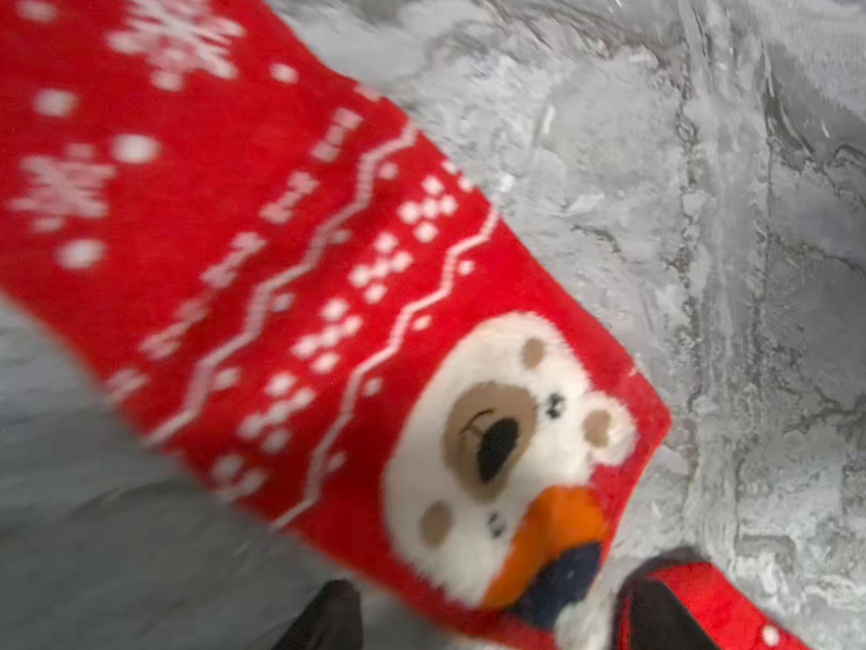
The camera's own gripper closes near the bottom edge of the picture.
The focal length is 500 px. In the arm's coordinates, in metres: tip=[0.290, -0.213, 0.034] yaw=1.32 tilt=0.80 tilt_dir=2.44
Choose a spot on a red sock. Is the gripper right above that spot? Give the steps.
Red sock: at (45, 79)
Spot straight below the gripper: (461, 588)
Offset right in the image: about -0.088 m
Offset up in the image: about 0.095 m
Image right, in the arm's axes = (cos(yaw), sin(yaw)) = (cos(1.32), sin(1.32)) = (0.248, 0.969)
Image up, in the arm's axes = (-sin(yaw), cos(yaw)) = (-0.969, 0.248)
Move = offset right * image right + offset up * image up = -0.088 * (0.248, 0.969) + 0.095 * (-0.969, 0.248) = (-0.114, -0.062) m
Goal = tip + move = (0.290, -0.213) + (-0.114, -0.062) = (0.176, -0.275) m
Distance to move = sqrt((-0.114)^2 + (-0.062)^2) = 0.130 m
Lined up (within 0.02 m)? 0.130 >= 0.02, so no
